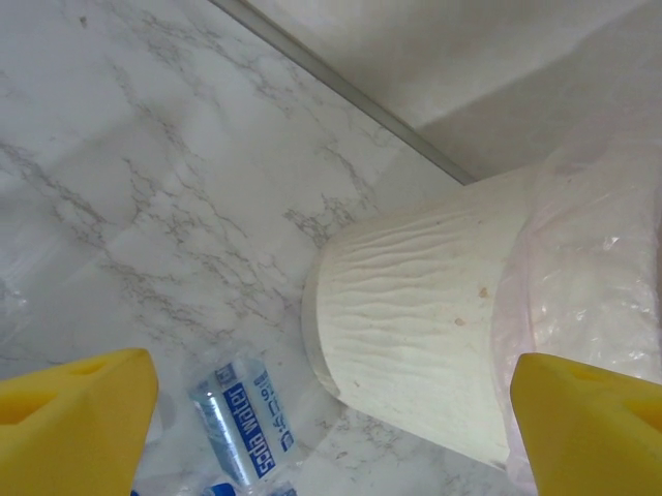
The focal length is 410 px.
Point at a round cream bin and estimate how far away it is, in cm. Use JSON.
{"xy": [398, 295], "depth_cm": 30.0}
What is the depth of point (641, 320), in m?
0.170
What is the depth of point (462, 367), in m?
0.247
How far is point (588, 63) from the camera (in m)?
0.408
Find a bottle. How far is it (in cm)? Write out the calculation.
Position in the image: (233, 395)
Edges: (207, 435), (279, 404)
Apparent span = √((279 − 207)² + (435 − 404)²) = 78 px
Physical span ≈ 5.9 cm
Depth = focal length × physical span ÷ apparent span = 410 × 5.9 ÷ 78 = 31.0 cm
